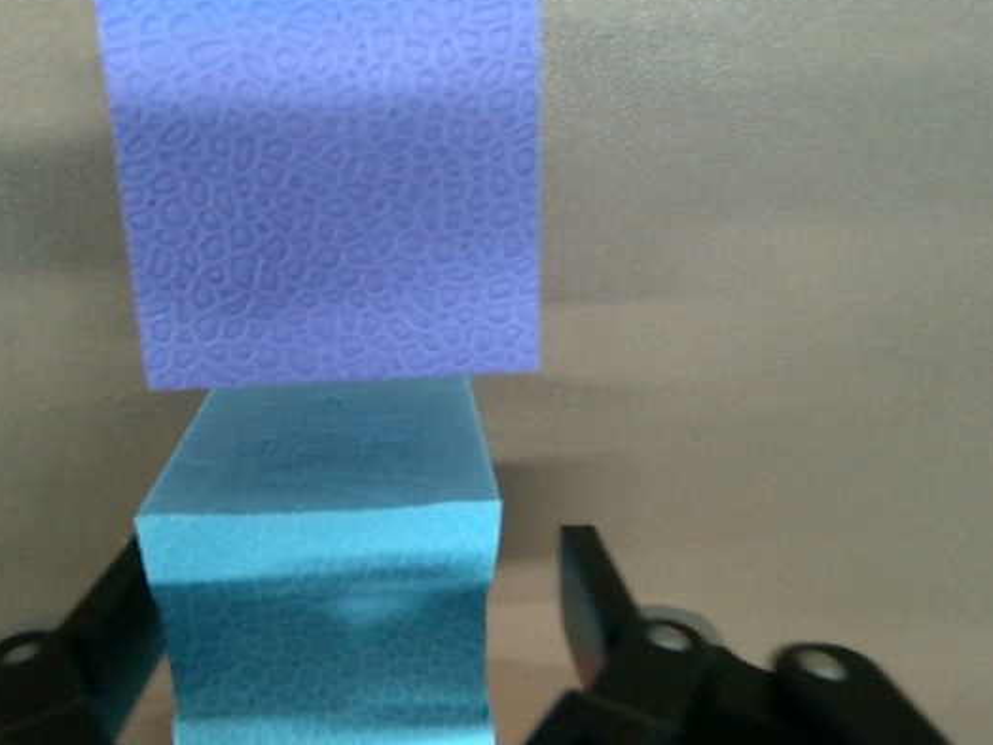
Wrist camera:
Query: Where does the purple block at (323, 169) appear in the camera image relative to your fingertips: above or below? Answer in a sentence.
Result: The purple block at (323, 169) appears above the fingertips in the camera image.
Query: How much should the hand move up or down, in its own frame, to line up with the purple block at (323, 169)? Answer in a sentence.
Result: Shift 8.3 centimetres up to line up.
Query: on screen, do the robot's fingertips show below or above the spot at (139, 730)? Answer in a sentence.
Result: The robot's fingertips appear above the spot at (139, 730) in the image.
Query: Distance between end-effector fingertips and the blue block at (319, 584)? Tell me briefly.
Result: 5.1 centimetres.
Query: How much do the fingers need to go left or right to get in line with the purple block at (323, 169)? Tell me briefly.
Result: 0.2 centimetres left, approximately.
